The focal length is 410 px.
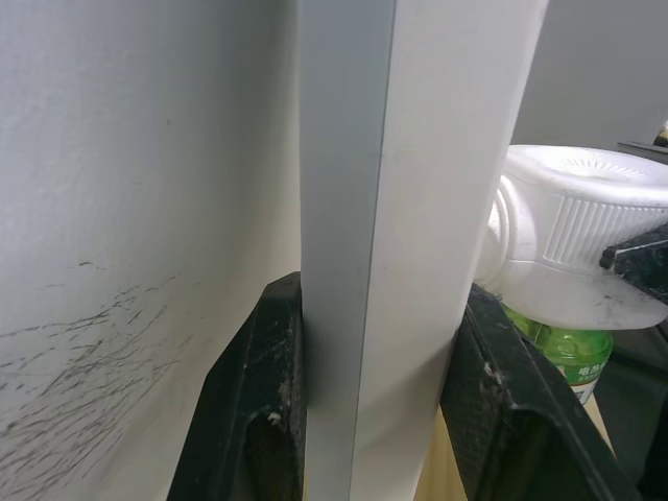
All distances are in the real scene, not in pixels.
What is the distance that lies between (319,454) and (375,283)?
0.047 meters

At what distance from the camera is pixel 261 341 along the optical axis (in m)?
0.067

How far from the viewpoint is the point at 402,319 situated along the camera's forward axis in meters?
0.067

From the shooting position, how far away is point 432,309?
0.067m

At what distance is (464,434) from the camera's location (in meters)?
0.069

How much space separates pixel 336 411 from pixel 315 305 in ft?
0.079

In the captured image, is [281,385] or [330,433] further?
[330,433]

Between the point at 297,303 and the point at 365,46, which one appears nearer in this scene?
the point at 365,46

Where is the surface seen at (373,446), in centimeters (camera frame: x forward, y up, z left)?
(8.3, -3.9, -0.8)

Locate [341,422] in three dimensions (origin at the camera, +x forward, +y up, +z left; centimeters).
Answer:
(8.0, -3.3, -0.1)

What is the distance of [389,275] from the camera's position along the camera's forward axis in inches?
2.50

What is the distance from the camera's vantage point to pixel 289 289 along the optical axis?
3.12 inches

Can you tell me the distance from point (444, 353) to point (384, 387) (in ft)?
0.041

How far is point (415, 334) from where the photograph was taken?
69 mm

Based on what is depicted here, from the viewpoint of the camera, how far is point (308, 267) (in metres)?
0.067
